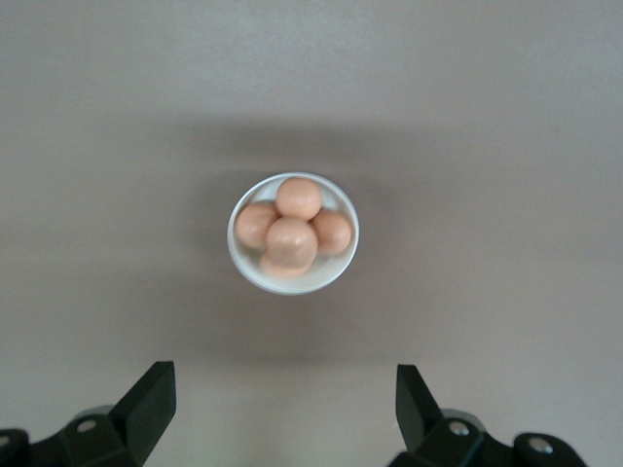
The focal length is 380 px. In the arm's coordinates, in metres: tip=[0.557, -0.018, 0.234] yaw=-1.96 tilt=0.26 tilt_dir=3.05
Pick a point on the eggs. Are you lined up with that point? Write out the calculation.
Eggs: at (291, 233)
Going straight down, the gripper lands at: (283, 230)
Gap right in the image ≈ 0.007 m
Gap up in the image ≈ -0.003 m
Image right, in the arm's axes = (cos(yaw), sin(yaw)) = (cos(-1.96), sin(-1.96)) = (-0.379, -0.925)
Image up, in the arm's axes = (-sin(yaw), cos(yaw)) = (0.925, -0.379)
Move = gap right * image right + gap up * image up = 0.007 * (-0.379, -0.925) + (-0.003) * (0.925, -0.379) = (-0.005, -0.005) m
Goal = tip + move = (0.557, -0.018) + (-0.005, -0.005) = (0.552, -0.023) m
Distance to move = sqrt((-0.005)^2 + (-0.005)^2) = 0.007 m
Lined up (within 0.02 m)? 0.007 < 0.02, so yes
